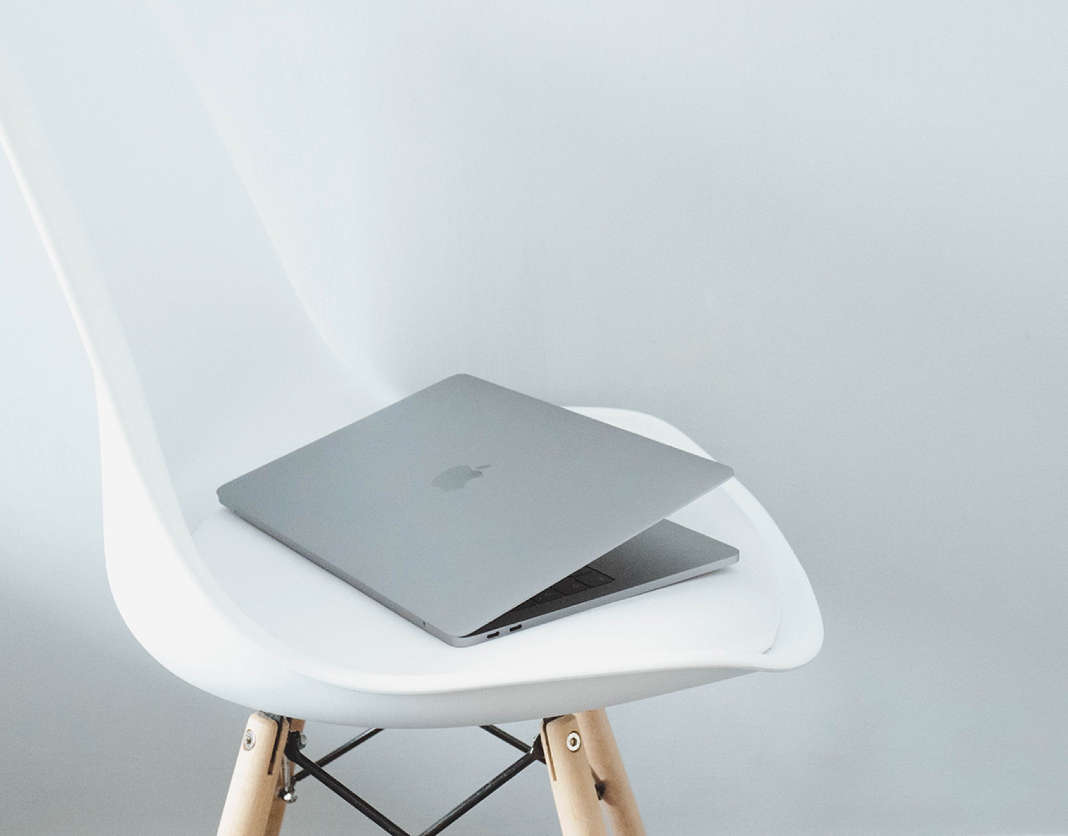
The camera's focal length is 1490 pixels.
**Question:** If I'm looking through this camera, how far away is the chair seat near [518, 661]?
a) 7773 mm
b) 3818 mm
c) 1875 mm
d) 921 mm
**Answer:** d

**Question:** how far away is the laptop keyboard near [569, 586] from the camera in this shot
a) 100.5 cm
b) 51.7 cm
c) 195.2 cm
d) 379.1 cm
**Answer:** a

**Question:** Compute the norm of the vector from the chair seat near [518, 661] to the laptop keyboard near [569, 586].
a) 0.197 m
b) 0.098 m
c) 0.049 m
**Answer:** b

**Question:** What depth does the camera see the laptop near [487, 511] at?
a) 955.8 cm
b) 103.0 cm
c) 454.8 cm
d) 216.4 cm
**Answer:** b

